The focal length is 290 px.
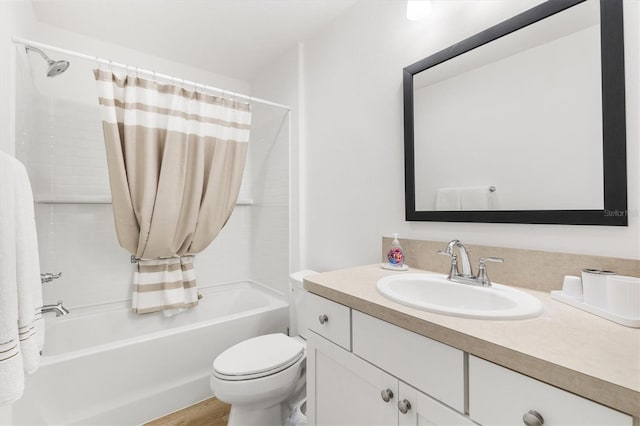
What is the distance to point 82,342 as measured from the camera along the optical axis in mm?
1975

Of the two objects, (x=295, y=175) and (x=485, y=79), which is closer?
(x=485, y=79)

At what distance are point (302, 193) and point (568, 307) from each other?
167 centimetres

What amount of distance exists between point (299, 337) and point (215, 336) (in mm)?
535

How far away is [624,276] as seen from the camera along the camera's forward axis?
0.82m

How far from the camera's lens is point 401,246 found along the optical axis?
56.1 inches

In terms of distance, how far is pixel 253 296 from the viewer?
2.57 m

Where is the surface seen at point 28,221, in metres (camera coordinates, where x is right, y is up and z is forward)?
(-0.92, -0.03, 0.90)

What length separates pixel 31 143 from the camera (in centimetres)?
179

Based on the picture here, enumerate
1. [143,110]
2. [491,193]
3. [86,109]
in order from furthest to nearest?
[86,109]
[143,110]
[491,193]

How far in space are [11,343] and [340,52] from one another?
1.98 meters

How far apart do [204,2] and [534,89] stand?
1.80 m

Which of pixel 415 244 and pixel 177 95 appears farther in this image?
pixel 177 95

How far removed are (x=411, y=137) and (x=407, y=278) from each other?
69cm

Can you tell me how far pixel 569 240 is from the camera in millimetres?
954

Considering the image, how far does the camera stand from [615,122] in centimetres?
85

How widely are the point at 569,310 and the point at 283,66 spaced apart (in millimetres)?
2365

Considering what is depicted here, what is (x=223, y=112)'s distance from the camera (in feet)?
6.66

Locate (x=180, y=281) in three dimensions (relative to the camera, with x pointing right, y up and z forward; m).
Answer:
(-1.04, -0.51, 2.13)

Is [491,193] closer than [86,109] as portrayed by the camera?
Yes

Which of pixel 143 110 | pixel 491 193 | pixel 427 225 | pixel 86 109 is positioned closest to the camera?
pixel 491 193

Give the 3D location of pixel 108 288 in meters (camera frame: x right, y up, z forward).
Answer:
(-1.61, -0.58, 2.19)

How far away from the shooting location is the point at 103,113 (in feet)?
5.39
